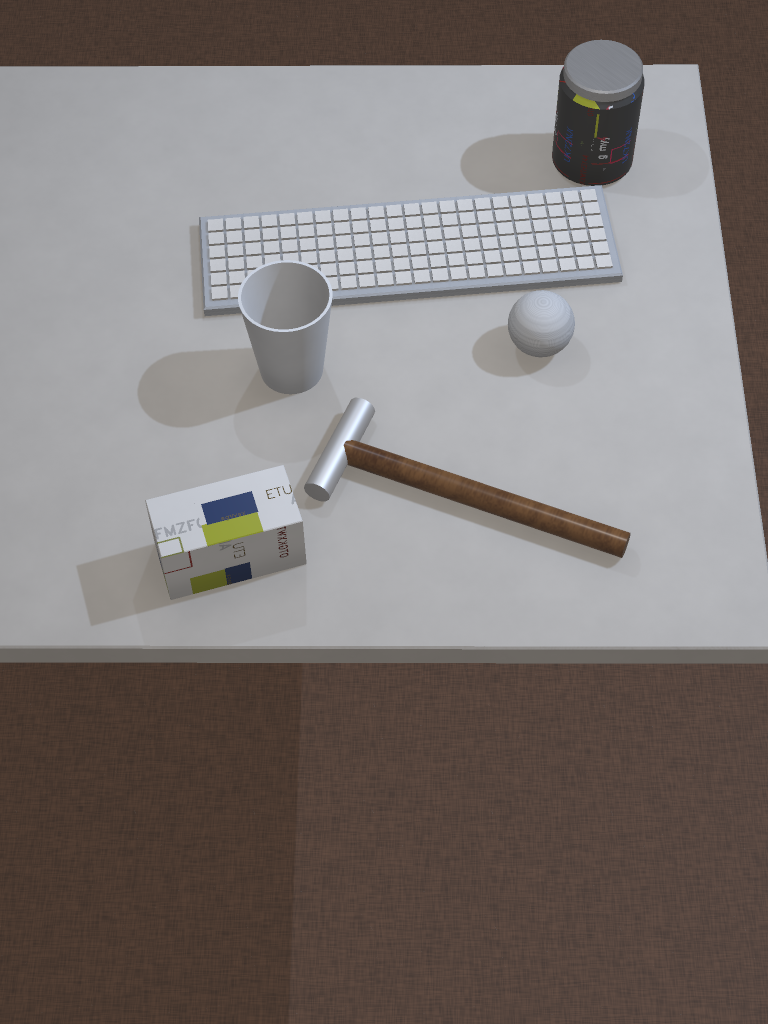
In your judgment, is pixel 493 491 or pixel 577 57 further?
pixel 577 57

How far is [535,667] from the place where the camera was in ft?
7.998

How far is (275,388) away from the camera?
1.682m

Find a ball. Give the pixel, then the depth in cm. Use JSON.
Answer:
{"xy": [541, 323], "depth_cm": 165.6}

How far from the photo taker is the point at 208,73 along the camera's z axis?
1.946 meters

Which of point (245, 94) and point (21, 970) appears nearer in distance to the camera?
point (245, 94)

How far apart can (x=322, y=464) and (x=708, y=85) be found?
1.798 m

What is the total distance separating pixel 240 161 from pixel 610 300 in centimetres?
44.3

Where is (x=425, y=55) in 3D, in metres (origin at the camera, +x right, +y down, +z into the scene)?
(0.078, -0.853, 3.161)

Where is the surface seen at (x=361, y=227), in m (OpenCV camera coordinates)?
(-0.024, -0.300, 1.786)

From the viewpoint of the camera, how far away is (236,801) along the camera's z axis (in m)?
2.326

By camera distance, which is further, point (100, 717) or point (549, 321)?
point (100, 717)

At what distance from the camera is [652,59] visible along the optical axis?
314.9 centimetres

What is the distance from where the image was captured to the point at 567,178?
1838 millimetres

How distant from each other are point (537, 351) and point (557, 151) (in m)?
0.279

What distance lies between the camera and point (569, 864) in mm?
2271

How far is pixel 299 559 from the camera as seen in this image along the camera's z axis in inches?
61.52

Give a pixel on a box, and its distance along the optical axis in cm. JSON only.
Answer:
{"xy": [227, 531], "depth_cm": 150.7}

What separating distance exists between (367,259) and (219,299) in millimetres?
161
